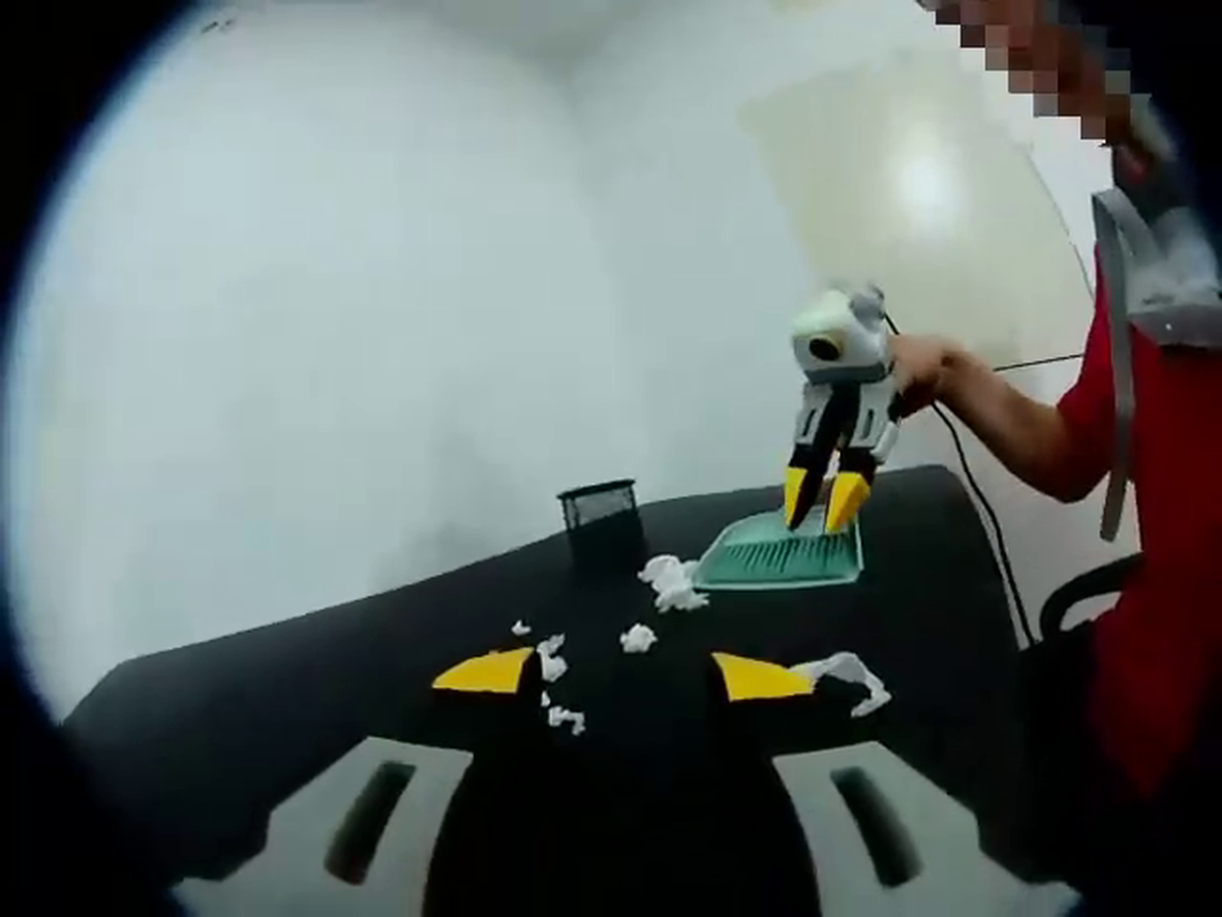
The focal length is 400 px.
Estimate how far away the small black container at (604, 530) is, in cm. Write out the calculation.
True span ~ 8.0 cm
Opposite edges: (570, 537), (639, 523)
Span in the image = sqrt((639 - 570)**2 + (537 - 523)**2) = 70 px
Depth = focal length * true span / span in the image = 400 * 8.0 / 70 = 45.7 cm
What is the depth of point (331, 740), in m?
0.142
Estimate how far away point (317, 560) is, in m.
0.466
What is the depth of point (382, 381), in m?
0.566
